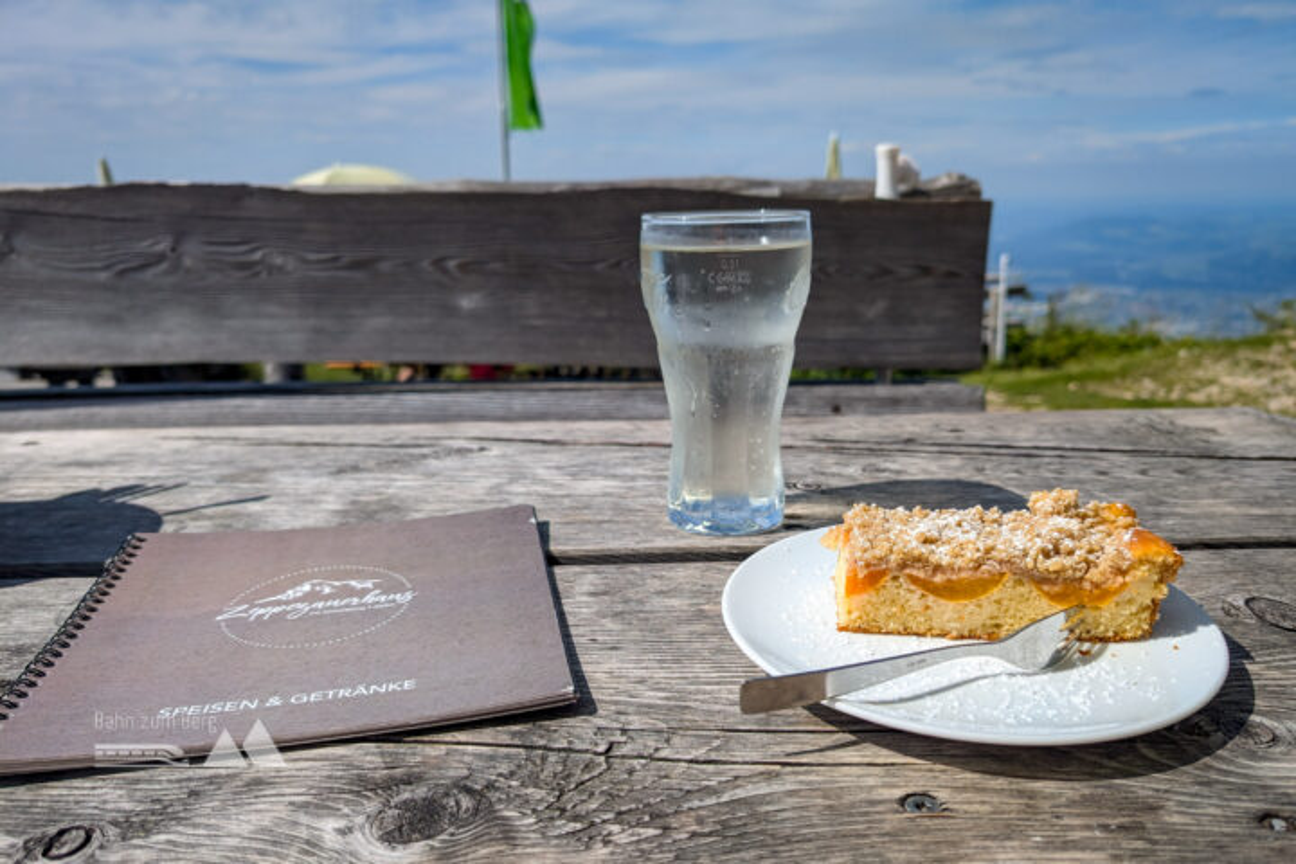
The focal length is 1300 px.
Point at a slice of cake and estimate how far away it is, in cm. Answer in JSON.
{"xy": [999, 569], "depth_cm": 50.9}
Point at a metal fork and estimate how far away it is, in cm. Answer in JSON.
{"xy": [861, 675], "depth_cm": 45.1}
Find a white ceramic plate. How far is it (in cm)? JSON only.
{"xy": [974, 688], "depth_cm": 45.9}
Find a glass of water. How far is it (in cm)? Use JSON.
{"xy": [726, 355], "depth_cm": 67.6}
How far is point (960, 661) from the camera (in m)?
0.482
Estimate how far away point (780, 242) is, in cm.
64.8
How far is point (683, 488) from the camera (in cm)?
70.3
